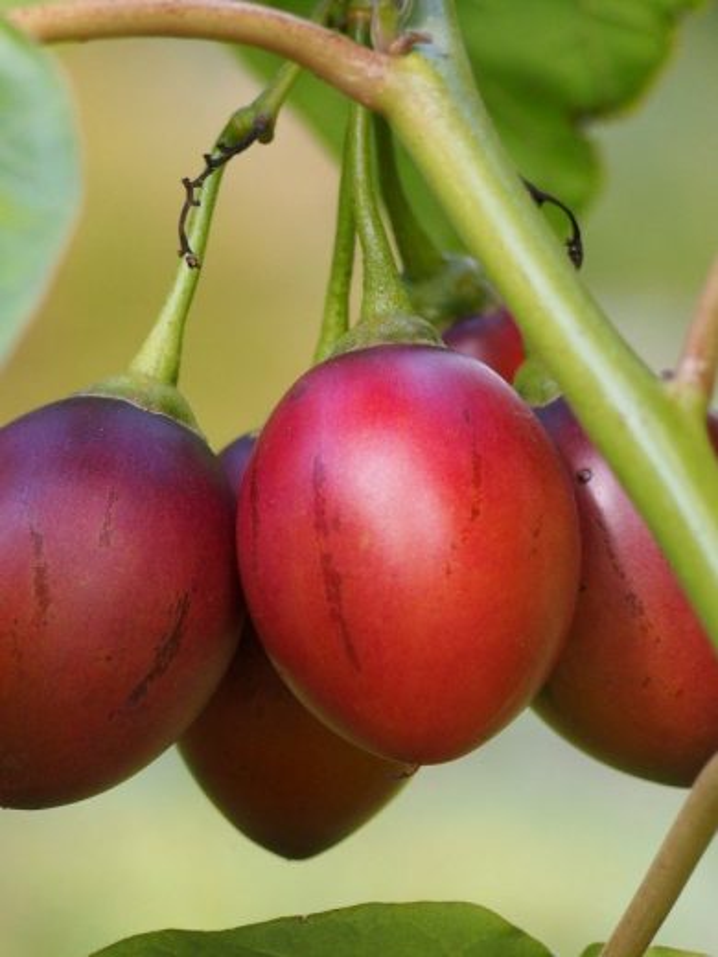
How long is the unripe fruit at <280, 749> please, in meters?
0.058 meters

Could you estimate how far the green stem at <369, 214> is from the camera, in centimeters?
43.5 centimeters

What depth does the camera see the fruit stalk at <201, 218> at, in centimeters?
43.0 centimeters

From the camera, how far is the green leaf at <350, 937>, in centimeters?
46.5 centimeters

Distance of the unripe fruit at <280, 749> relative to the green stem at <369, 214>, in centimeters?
7.7 centimeters

